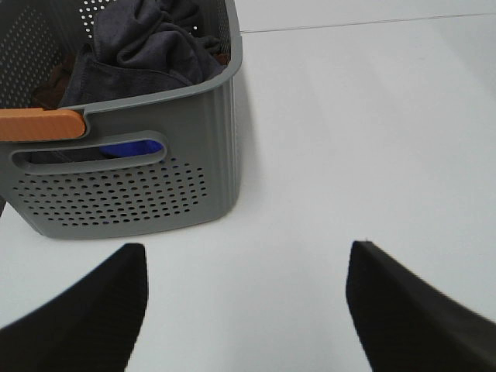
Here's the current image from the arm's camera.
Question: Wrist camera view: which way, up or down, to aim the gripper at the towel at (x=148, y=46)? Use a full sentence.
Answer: To be aimed dead at the towel at (x=148, y=46), I should move in my camera view up.

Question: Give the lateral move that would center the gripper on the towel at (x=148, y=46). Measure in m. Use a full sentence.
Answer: For the fingers to line up with the towel at (x=148, y=46), the hand should shift 0.116 m to the left.

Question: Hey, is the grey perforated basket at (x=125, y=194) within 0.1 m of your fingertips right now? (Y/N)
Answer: N.

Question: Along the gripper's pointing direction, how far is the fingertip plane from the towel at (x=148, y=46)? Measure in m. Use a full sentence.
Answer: Along the tool axis, the towel at (x=148, y=46) sits beyond the tool tip by 0.402 m.

